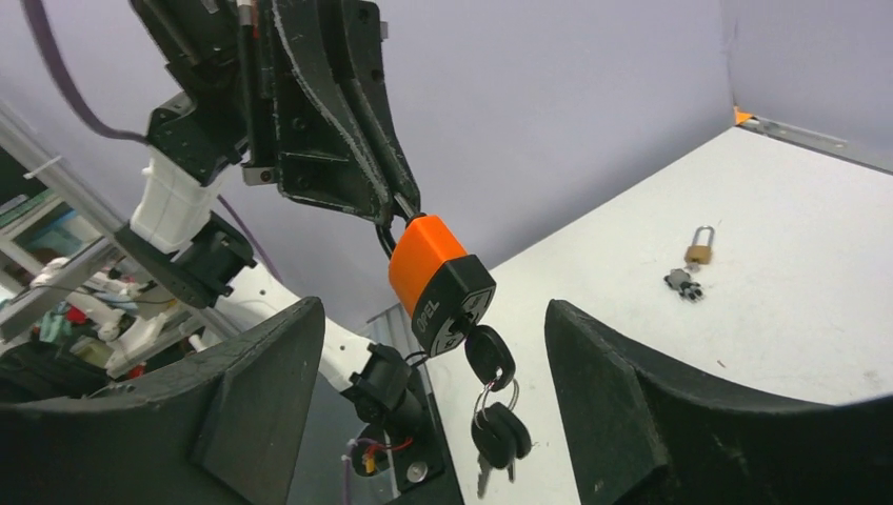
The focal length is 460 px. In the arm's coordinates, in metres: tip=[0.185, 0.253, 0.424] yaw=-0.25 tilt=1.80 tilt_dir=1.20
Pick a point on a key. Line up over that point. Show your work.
Key: pixel (488, 352)
Where the gripper would land: (481, 373)
Error right in the picture: about 0.005 m
Error up in the picture: about 0.004 m
Picture right, in the arm's axes = (cos(yaw), sin(yaw)) = (cos(-0.25), sin(-0.25)) = (0.969, -0.247)
Picture up, in the arm's axes = (-sin(yaw), cos(yaw)) = (0.247, 0.969)
Move = error right * picture right + error up * picture up = 0.005 * (0.969, -0.247) + 0.004 * (0.247, 0.969) = (0.006, 0.003) m
Target = tip + move = (0.185, 0.253) + (0.006, 0.003) = (0.191, 0.256) m
Length of the move = sqrt(0.006^2 + 0.003^2) = 0.007 m
Lined up before moving (within 0.02 m)? 0.007 < 0.02, so yes
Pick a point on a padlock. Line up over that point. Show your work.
Padlock: pixel (438, 276)
Where the gripper would land: (481, 373)
Error right in the picture: about -0.001 m
Error up in the picture: about 0.023 m
Picture right, in the arm's axes = (cos(yaw), sin(yaw)) = (cos(-0.25), sin(-0.25)) = (0.969, -0.247)
Picture up, in the arm's axes = (-sin(yaw), cos(yaw)) = (0.247, 0.969)
Move = error right * picture right + error up * picture up = -0.001 * (0.969, -0.247) + 0.023 * (0.247, 0.969) = (0.005, 0.023) m
Target = tip + move = (0.185, 0.253) + (0.005, 0.023) = (0.190, 0.276) m
Length of the move = sqrt(0.005^2 + 0.023^2) = 0.024 m
Lined up before moving (within 0.02 m)? 0.024 >= 0.02, so no
